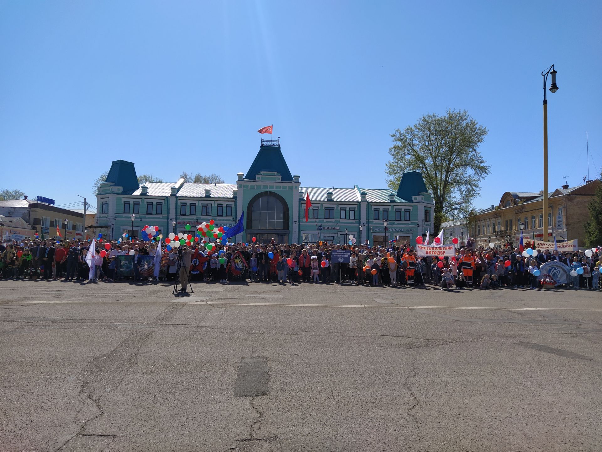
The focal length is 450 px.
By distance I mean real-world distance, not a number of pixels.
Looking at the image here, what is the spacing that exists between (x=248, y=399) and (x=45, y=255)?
64.6 feet

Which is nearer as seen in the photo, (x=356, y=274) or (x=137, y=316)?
(x=137, y=316)

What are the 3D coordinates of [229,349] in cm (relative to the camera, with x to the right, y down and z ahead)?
(-114, 199, 717)

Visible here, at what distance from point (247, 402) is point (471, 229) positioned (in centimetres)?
7628

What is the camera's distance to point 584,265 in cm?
2183

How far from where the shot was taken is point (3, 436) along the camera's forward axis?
4074 millimetres

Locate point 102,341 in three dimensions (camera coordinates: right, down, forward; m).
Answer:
(-3.35, 1.96, 7.52)

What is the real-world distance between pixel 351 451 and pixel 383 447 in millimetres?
313

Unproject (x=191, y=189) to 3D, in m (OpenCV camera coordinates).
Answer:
(-14.73, -4.92, 60.00)

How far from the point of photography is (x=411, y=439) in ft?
13.6

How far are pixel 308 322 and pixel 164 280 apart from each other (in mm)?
12136

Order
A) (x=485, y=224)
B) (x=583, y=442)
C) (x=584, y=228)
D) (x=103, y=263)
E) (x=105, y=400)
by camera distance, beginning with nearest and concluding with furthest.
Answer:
(x=583, y=442), (x=105, y=400), (x=103, y=263), (x=584, y=228), (x=485, y=224)

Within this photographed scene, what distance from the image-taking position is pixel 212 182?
76750 millimetres

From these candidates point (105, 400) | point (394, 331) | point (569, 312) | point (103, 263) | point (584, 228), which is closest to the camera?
point (105, 400)

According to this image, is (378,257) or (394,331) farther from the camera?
(378,257)

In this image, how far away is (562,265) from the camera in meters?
21.5

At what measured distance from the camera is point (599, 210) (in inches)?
1753

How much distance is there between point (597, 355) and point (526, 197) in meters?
62.1

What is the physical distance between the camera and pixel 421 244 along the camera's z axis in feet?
72.3

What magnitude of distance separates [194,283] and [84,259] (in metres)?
5.37

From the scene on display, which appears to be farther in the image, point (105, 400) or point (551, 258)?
point (551, 258)

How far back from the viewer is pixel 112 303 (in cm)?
1188

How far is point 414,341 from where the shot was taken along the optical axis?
808 cm
